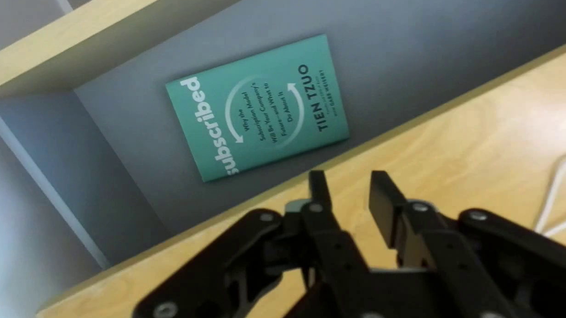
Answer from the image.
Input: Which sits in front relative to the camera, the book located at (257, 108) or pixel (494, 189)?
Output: Pixel (494, 189)
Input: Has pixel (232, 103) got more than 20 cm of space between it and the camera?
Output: Yes
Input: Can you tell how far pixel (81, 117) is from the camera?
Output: Approximately 43.7 cm
